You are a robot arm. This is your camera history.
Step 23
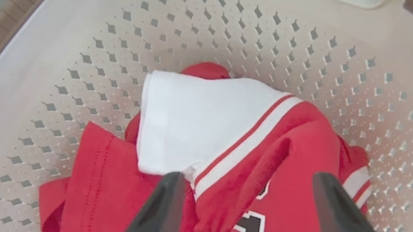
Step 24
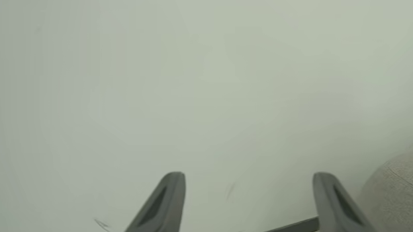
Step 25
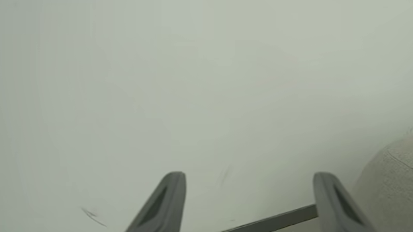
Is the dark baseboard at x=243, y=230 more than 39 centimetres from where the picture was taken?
Yes.
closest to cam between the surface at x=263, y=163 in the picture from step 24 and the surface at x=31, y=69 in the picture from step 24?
The surface at x=31, y=69 in the picture from step 24.
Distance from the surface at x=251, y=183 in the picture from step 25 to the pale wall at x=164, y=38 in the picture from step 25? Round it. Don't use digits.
Thirty-eight centimetres.
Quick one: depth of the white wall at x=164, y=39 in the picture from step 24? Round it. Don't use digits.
Fifty-nine centimetres.
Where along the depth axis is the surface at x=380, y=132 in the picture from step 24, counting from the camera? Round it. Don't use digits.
Eighty-two centimetres.
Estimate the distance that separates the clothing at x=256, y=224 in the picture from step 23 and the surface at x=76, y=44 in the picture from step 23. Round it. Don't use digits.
Fifteen centimetres.
